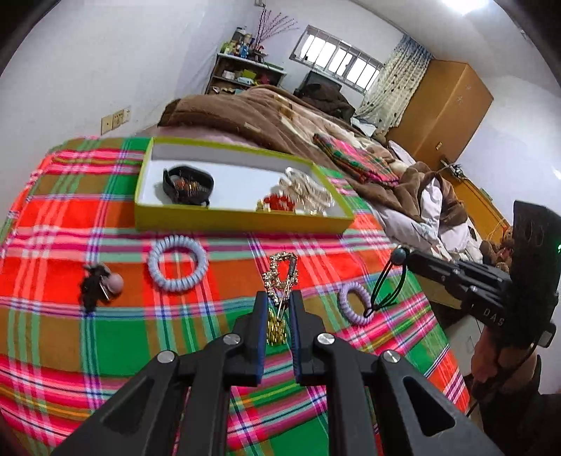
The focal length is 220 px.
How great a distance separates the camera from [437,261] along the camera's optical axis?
0.493 feet

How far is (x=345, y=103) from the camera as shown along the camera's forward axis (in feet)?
6.434

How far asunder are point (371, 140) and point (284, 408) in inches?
101.47

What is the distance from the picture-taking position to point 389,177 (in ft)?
2.757

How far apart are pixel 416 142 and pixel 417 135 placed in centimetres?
9.3

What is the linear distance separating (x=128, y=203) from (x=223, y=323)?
0.164 metres

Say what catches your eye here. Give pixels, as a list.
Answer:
- lilac spiral tie (354, 303)
- pale blue spiral tie (177, 263)
- gold chain clip (281, 277)

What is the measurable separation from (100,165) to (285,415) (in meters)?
0.348

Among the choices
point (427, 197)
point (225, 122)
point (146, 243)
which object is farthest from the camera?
point (427, 197)

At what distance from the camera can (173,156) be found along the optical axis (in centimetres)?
26.9

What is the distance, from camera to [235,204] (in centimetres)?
25.9

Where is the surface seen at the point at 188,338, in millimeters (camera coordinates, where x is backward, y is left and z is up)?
(-139, 65, -71)

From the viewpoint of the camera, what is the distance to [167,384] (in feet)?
0.170

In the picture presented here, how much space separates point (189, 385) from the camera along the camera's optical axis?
6.4 cm

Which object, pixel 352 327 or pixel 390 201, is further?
pixel 390 201

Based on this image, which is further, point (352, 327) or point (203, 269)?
point (352, 327)

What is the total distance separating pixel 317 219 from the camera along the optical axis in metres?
0.260

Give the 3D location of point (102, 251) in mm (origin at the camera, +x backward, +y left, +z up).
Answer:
(-145, 154, -8)
